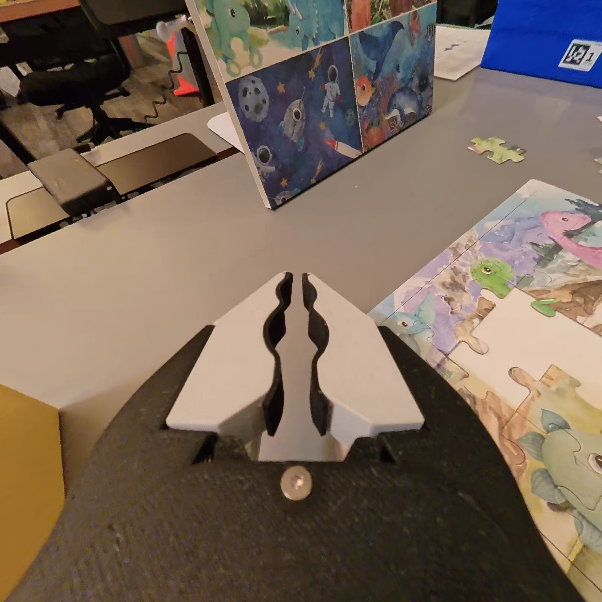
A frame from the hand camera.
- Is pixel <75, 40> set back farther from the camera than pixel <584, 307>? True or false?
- true
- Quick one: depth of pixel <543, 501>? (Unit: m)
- 0.135 m
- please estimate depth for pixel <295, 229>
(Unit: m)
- 0.268 m
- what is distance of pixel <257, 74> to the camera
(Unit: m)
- 0.227 m
